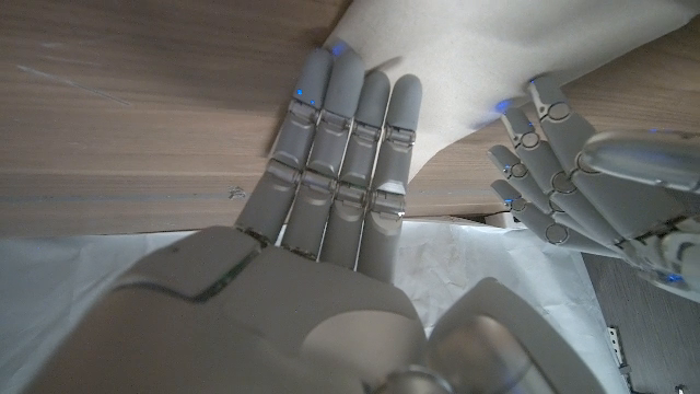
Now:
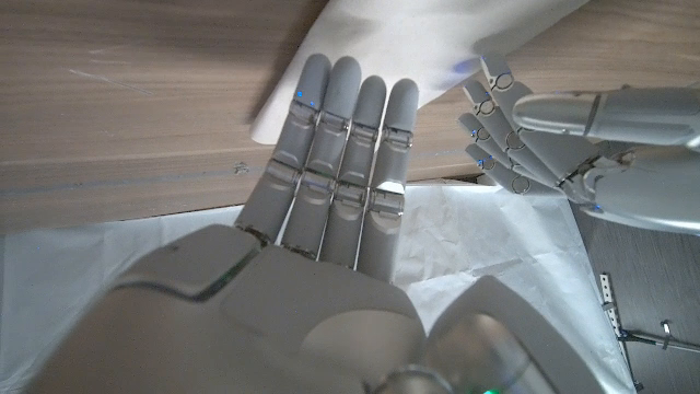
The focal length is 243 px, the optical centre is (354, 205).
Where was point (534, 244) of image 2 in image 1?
[545, 294]
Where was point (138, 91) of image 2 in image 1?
[113, 100]
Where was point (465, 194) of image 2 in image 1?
[473, 233]
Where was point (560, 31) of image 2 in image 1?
[621, 73]
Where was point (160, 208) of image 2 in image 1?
[146, 226]
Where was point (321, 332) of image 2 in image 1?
moved
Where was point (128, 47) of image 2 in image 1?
[96, 44]
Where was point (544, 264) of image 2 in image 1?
[555, 316]
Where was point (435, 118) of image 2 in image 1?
[457, 157]
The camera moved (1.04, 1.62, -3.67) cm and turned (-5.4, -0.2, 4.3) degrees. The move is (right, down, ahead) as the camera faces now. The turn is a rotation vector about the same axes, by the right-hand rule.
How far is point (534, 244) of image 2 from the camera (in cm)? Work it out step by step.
Match in image 1: (545, 294)
Lens distortion: small, but non-square pixels can throw off triangulation
Depth by eye ≈ 79.4 cm
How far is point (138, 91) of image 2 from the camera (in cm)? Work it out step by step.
Match in image 1: (113, 100)
Lens distortion: small, but non-square pixels can throw off triangulation
Depth by eye ≈ 17.0 cm
